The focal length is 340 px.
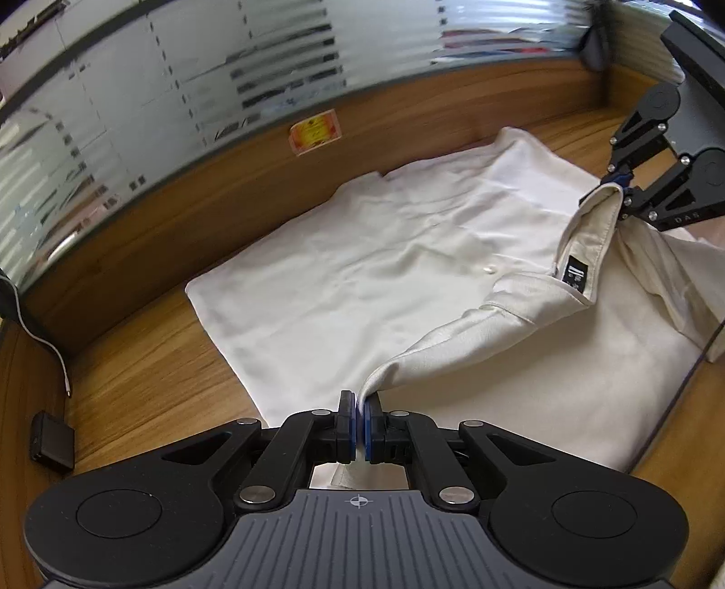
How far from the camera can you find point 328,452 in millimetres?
98

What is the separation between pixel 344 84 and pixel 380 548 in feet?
1.491

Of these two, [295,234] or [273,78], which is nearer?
[273,78]

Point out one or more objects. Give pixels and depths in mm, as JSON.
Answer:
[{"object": "wooden desk", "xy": [150, 376], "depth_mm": 323}, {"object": "cream satin button-up shirt", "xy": [363, 254], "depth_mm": 361}]

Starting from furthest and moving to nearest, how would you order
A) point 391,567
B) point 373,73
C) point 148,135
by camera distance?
1. point 373,73
2. point 148,135
3. point 391,567

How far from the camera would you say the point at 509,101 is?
45.5 centimetres

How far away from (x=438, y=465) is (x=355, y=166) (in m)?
0.433

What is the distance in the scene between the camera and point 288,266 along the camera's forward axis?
1.237ft

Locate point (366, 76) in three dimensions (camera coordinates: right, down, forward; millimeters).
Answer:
(9, -307, 361)

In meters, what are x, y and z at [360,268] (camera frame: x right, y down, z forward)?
(0.001, -0.047, 0.347)

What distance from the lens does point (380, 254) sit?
0.353 metres

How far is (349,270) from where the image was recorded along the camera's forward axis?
13.72 inches

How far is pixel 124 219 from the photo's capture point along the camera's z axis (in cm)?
33.2

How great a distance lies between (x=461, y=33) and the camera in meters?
0.358

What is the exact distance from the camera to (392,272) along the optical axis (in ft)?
1.091

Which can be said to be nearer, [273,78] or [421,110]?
[273,78]

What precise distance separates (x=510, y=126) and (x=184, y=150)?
519 millimetres

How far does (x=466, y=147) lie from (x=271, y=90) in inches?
12.23
